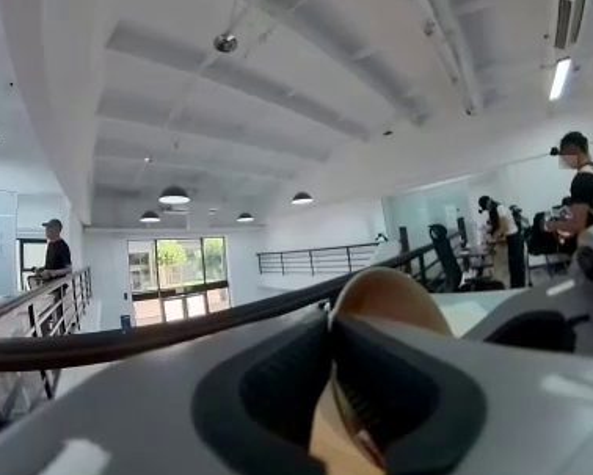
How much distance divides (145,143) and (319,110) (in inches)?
152.80

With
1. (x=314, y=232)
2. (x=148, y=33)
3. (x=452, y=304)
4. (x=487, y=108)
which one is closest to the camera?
(x=452, y=304)

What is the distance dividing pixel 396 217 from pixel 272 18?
5307mm

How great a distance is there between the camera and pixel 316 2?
183.8cm

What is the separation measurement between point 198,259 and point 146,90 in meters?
5.191

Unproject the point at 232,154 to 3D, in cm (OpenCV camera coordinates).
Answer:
(-167.3, -209.2, 578.4)

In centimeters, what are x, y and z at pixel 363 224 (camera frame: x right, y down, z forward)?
(176.4, -30.8, 612.5)

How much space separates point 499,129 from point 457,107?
43.03 inches

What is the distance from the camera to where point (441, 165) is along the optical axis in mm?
4589

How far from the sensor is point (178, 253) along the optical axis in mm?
6967

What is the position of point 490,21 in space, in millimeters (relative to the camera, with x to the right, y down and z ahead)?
(2421, -2662, 1602)

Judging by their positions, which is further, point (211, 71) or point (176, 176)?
point (176, 176)

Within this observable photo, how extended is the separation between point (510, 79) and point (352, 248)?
17.666ft

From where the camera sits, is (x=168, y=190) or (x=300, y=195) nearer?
(x=168, y=190)

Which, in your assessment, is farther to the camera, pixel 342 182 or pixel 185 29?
pixel 342 182

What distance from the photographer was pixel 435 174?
4712 mm

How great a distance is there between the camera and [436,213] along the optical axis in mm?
5191

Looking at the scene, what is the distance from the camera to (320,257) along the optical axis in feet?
22.557

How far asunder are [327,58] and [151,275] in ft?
23.355

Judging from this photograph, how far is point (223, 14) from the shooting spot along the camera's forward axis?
1.979 meters

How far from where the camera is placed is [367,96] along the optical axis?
3.933m

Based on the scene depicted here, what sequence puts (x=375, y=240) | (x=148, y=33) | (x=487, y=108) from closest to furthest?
(x=148, y=33) → (x=487, y=108) → (x=375, y=240)

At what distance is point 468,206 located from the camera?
4616 millimetres
